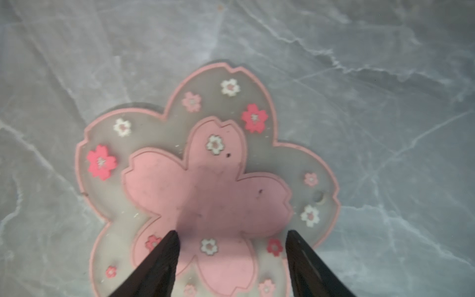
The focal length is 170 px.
How big is the gap between the gripper tips and the pink flower coaster near column 201, row 175? (in cm)
3.9

